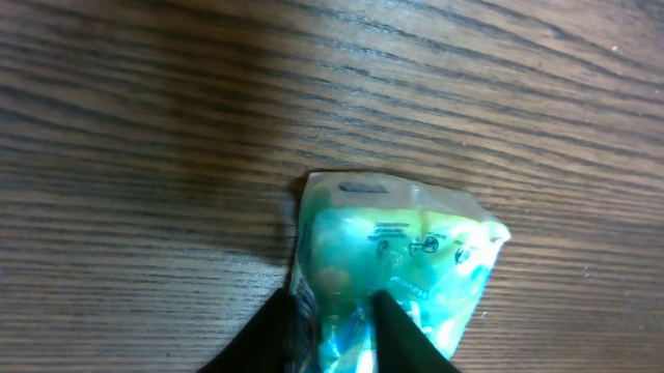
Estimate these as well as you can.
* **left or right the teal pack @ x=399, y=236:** Right
